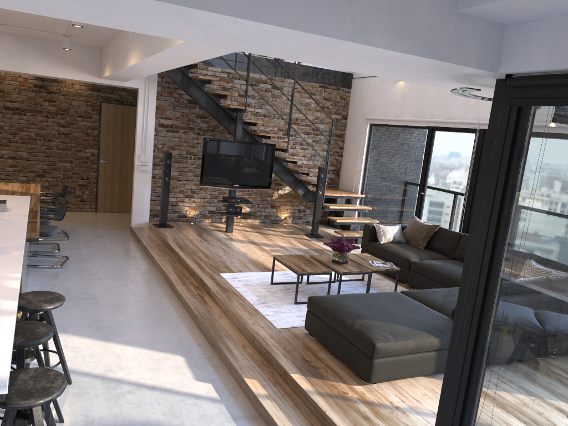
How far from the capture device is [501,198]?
209 centimetres

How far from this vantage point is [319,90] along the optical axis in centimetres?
916

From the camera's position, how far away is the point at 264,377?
371 cm

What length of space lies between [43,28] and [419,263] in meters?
5.44

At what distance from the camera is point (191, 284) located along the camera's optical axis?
5.63 meters

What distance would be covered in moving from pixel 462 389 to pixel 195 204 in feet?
22.4

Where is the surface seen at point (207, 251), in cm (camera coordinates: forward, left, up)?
(678, 106, -43)

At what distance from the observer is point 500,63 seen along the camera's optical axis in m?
1.95

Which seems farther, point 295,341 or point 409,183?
point 409,183

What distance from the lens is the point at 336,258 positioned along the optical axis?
216 inches

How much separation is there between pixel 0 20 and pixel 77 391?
15.5 feet

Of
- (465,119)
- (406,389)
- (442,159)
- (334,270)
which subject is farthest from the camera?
(442,159)

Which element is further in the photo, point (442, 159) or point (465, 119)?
point (442, 159)

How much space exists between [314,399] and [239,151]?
506cm

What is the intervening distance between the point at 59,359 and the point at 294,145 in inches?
254

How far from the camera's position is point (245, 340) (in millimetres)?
4313

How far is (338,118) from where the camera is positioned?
373 inches

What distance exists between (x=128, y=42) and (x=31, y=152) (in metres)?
4.81

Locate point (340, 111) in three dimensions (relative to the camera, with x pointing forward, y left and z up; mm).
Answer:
(9458, -1093, 2103)

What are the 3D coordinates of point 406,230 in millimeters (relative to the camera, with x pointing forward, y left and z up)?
(6907, -1725, -139)

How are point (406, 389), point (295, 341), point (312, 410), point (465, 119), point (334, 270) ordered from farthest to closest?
point (465, 119), point (334, 270), point (295, 341), point (406, 389), point (312, 410)

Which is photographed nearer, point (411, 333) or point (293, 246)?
point (411, 333)

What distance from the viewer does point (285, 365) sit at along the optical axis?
3.73m
